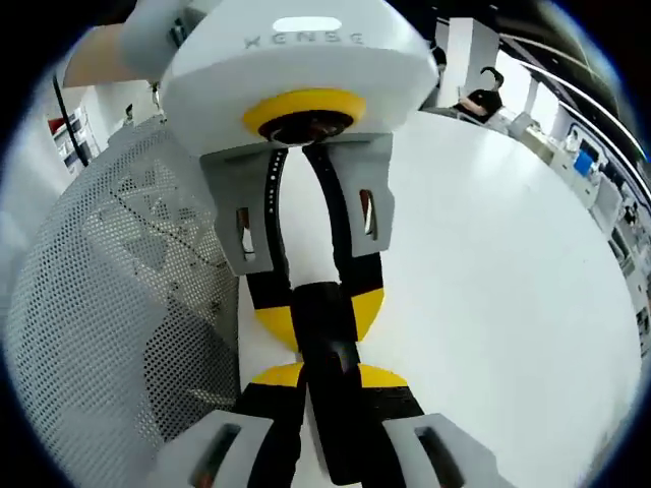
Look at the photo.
If I'm looking through this camera, how far away is point (303, 370)? Answer: 9.9 cm
Checking: how far is the remote control at (330, 346) from my camera right now? Answer: 13.7 cm
Compare the depth of point (235, 313) and point (361, 221); which is closer to the camera? Answer: point (361, 221)
Distance between the remote control at (330, 346) and point (255, 253) please Answer: 7.9 cm
